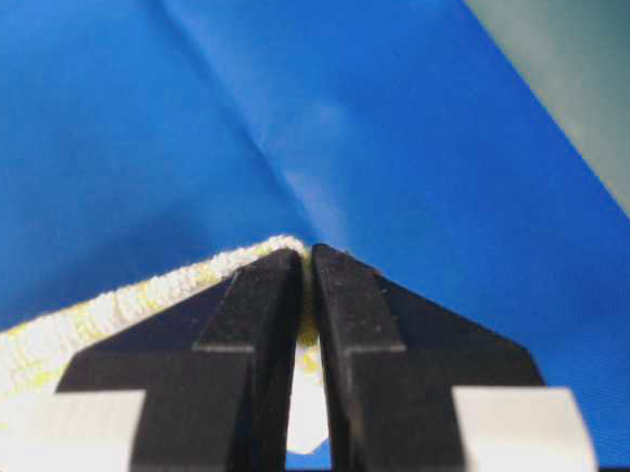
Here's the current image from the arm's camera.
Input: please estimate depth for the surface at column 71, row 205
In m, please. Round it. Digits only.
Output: 0.32
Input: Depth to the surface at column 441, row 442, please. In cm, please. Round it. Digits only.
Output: 7
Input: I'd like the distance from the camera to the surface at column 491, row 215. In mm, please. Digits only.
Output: 312
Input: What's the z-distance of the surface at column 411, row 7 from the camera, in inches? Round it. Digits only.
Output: 14
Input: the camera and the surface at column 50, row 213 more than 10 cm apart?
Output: yes
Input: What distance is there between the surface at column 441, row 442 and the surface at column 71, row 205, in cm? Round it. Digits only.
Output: 28
